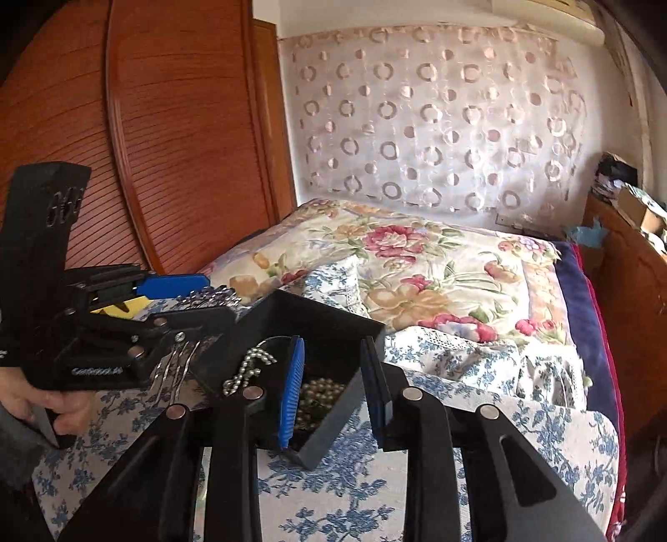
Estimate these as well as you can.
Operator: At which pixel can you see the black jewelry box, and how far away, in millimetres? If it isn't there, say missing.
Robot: (325,329), 244 millimetres
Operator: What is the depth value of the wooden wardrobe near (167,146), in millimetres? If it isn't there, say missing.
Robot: 713 millimetres
